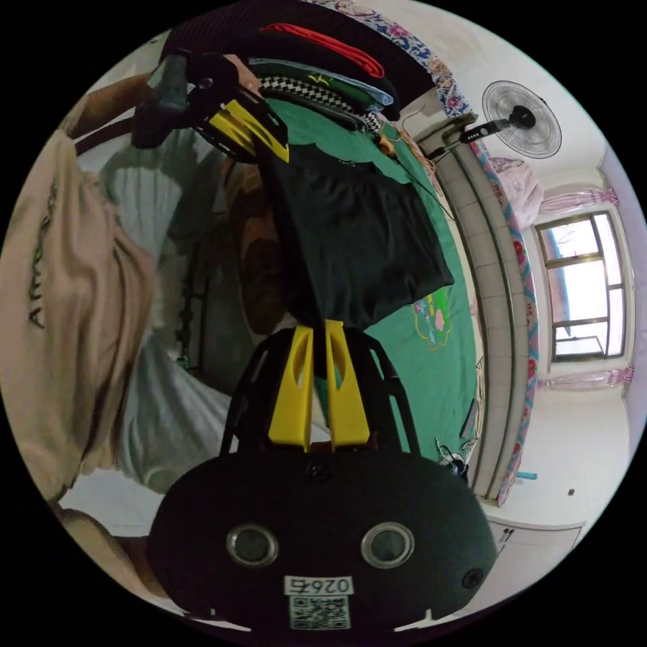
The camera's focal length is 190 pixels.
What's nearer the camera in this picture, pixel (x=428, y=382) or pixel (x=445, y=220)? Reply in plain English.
The nearer one is pixel (x=428, y=382).
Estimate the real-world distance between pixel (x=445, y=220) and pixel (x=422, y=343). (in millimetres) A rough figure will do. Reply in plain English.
Around 671mm.
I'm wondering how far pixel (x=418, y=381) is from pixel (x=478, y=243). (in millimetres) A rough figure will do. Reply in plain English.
Around 1404mm, point to point.
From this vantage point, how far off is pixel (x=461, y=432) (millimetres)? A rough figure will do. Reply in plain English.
668mm or so.
